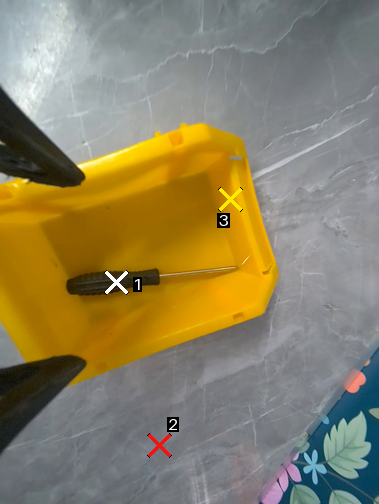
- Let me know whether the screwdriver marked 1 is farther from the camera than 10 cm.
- yep
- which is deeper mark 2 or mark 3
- mark 2
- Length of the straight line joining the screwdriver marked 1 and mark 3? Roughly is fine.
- 12 cm
